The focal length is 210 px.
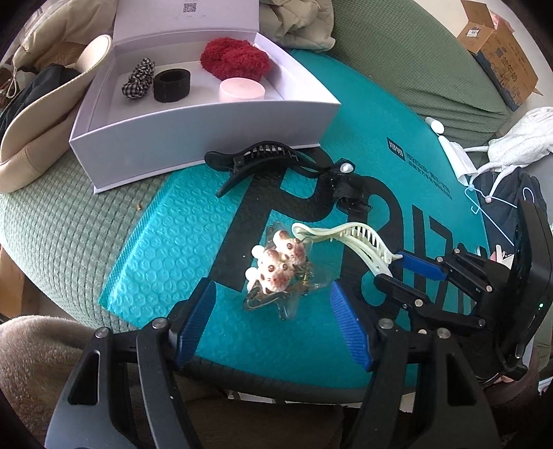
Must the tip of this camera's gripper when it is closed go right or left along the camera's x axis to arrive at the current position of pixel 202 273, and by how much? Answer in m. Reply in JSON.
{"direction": "left", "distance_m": 0.053}

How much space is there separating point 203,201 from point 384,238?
0.660 feet

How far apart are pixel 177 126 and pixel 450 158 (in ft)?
2.241

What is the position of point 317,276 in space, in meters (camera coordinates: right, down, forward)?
(0.039, 0.047, 0.179)

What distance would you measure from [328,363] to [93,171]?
0.844 ft

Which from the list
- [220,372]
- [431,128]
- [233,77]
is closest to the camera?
[220,372]

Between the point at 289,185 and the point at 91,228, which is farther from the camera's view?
the point at 289,185

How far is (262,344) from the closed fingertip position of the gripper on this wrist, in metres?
0.059

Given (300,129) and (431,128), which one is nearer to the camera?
(300,129)

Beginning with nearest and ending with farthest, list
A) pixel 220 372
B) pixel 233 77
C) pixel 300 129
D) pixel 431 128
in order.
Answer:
pixel 220 372 → pixel 300 129 → pixel 233 77 → pixel 431 128

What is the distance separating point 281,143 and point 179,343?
0.185 meters

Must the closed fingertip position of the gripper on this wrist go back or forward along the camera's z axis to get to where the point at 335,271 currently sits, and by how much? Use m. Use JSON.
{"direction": "forward", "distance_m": 0.057}

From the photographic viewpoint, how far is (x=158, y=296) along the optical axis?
0.132 meters

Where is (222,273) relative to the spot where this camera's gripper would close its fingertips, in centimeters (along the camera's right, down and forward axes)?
(-3.8, 0.3, 2.4)

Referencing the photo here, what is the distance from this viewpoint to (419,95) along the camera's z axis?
0.512m

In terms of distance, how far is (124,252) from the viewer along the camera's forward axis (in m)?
0.137

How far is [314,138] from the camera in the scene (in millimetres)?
233

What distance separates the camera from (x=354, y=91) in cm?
39.2

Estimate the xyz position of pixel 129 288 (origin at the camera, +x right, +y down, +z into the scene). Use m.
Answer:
(-0.107, 0.049, 0.126)

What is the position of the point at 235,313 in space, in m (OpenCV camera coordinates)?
(-0.028, 0.067, 0.146)

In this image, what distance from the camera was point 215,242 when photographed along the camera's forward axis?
0.536 ft

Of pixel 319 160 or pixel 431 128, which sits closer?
pixel 319 160

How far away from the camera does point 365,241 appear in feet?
0.535

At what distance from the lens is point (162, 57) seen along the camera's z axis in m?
0.237

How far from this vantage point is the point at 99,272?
126 millimetres

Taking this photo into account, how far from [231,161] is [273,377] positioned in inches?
7.26

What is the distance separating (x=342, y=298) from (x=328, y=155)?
202 mm
